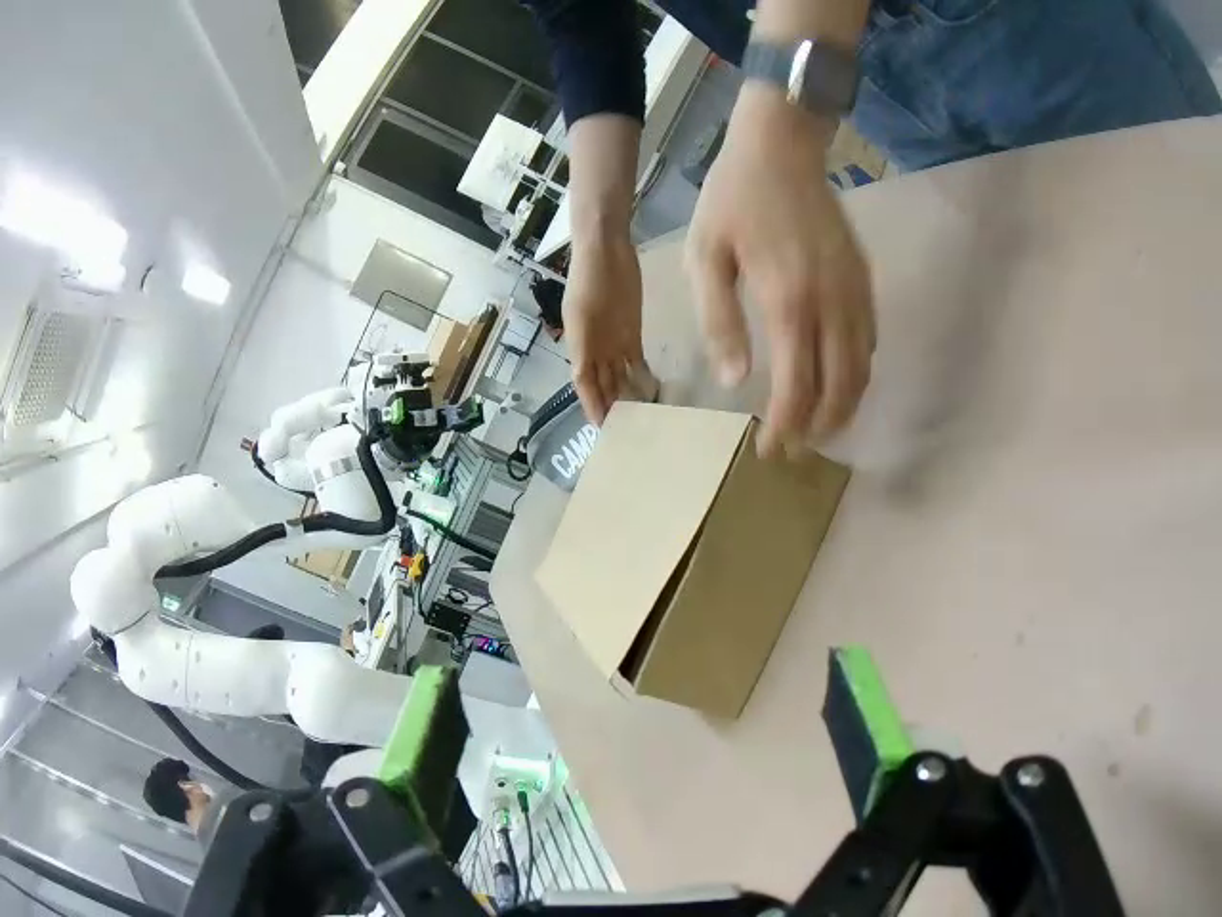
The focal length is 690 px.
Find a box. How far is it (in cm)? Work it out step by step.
Location: (684, 545)
Edges: (620, 686), (745, 415)
Size in the image = sqrt((745 - 620)**2 + (686 - 415)**2) = 298 px
Actual size ~ 18.7 cm
Depth = focal length * actual size / size in the image = 690 * 18.7 / 298 = 43.3 cm
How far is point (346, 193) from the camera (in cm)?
537.8
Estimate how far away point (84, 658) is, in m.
3.340
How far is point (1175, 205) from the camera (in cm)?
25.1
